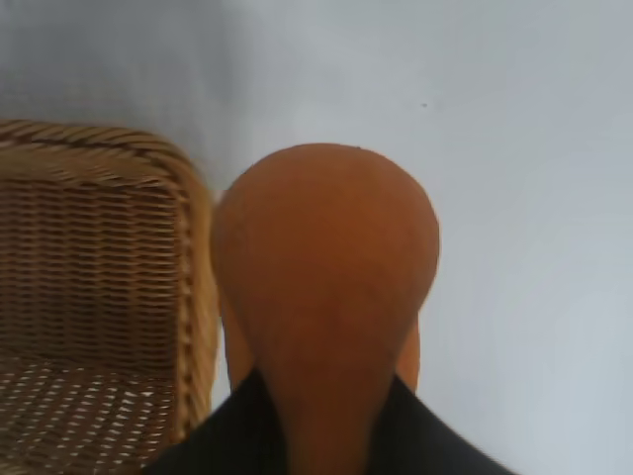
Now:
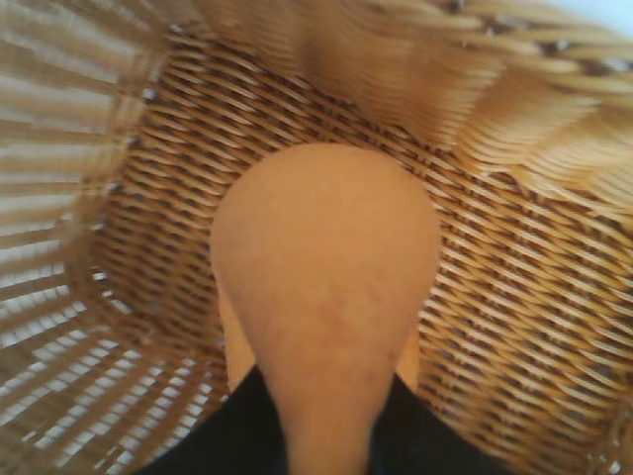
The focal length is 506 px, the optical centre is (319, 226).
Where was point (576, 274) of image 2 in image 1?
[157, 218]
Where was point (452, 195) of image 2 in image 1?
[68, 195]
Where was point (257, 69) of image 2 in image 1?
out of view
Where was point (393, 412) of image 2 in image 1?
on the gripper
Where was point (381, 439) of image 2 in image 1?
on the gripper
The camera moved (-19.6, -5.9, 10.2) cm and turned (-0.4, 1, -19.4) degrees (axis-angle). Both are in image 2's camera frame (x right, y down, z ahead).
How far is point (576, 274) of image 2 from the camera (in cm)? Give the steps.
Same point in image 1: (157, 218)
Lens distortion: small
Without the rotation = (157, 218) rotated by (0.4, -1, 19.4) degrees = (160, 159)
Parallax in x = 160 - 576 = -416 px
Pixels from centre = 160 - 319 = -159 px
Depth = (focal length * move right - pixels from centre * move ahead) / parallax = (506 * (-19.6) - (-159) * 10.2) / (-416) = (-9917.6 - (-1621.8)) / (-416) = -8295.8 / (-416) = 19.9 cm
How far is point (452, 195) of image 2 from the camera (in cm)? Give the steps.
Same point in image 1: (68, 195)
Lens distortion: small
Without the rotation = (68, 195) rotated by (0.4, -1, 19.4) degrees = (82, 107)
Parallax in x = 82 - 452 = -370 px
Pixels from centre = 82 - 319 = -237 px
Depth = (focal length * move right - pixels from centre * move ahead) / parallax = (506 * (-19.6) - (-237) * 10.2) / (-370) = (-9917.6 - (-2417.4)) / (-370) = -7500.2 / (-370) = 20.3 cm
